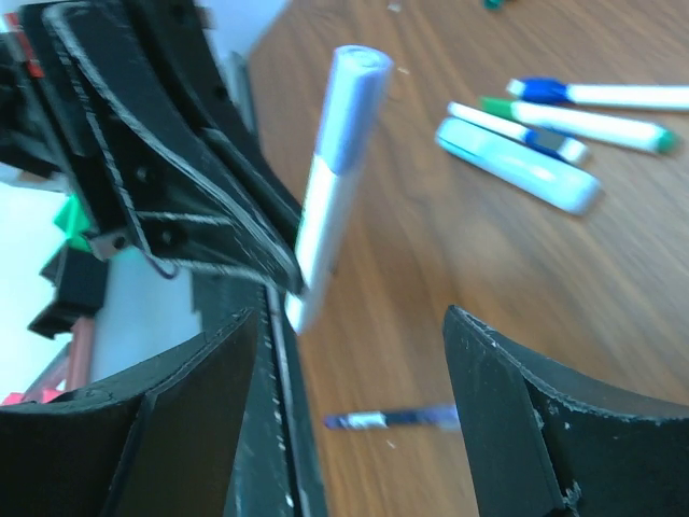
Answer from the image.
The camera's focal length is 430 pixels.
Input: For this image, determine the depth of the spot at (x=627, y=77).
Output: It's about 24.3 centimeters away.
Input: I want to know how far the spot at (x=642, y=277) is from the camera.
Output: 21.0 centimeters from the camera.
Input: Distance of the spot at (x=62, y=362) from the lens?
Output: Roughly 76.0 centimeters from the viewpoint.
